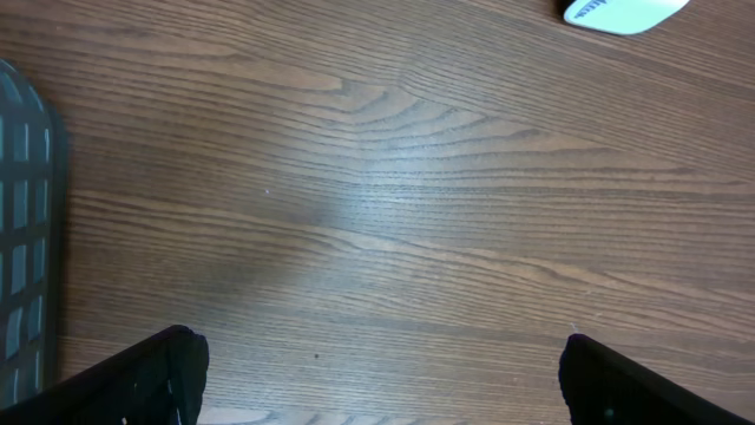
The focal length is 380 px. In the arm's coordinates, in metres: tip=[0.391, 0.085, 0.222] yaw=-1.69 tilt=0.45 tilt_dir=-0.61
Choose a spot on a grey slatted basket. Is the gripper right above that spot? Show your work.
Grey slatted basket: pixel (32, 133)
Spot straight below the gripper: (317, 235)
Gap right in the picture ~ -0.168 m
Gap up in the picture ~ 0.069 m
Picture right, in the arm's axes = (cos(yaw), sin(yaw)) = (cos(-1.69), sin(-1.69)) = (-0.119, -0.993)
Picture up, in the arm's axes = (-sin(yaw), cos(yaw)) = (0.993, -0.119)
Move = gap right * picture right + gap up * picture up = -0.168 * (-0.119, -0.993) + 0.069 * (0.993, -0.119) = (0.089, 0.159) m
Target = tip + move = (0.391, 0.085) + (0.089, 0.159) = (0.480, 0.244) m
Distance to move = sqrt(0.089**2 + 0.159**2) = 0.182 m
Lined up (within 0.02 m)? 0.182 >= 0.02, so no
